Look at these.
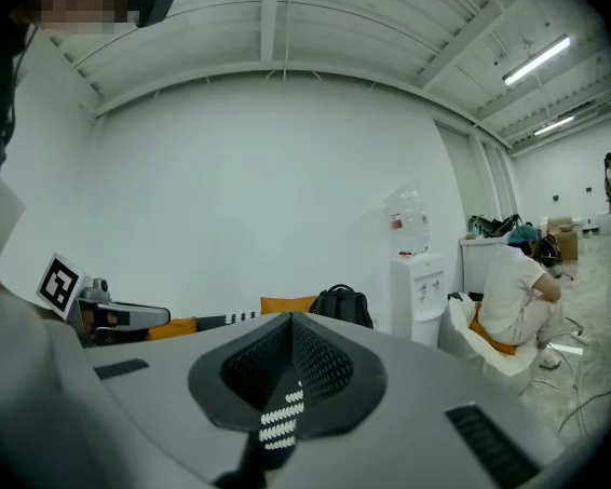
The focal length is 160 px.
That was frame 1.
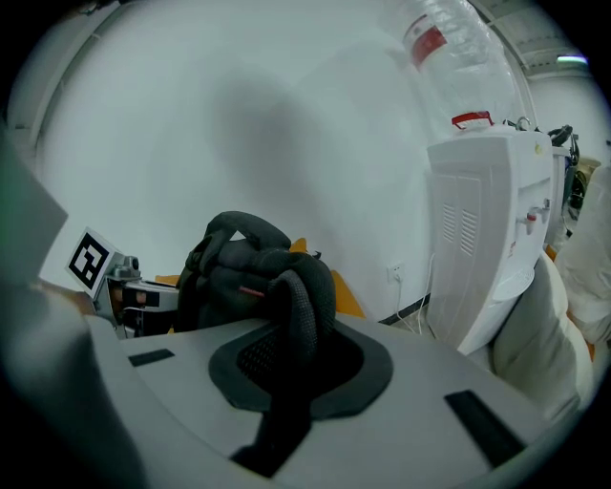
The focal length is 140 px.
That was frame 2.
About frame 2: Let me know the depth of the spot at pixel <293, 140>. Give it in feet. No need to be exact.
1
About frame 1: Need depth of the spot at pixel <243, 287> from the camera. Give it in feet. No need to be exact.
3
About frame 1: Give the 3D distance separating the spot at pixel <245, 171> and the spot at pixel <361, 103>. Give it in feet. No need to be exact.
5
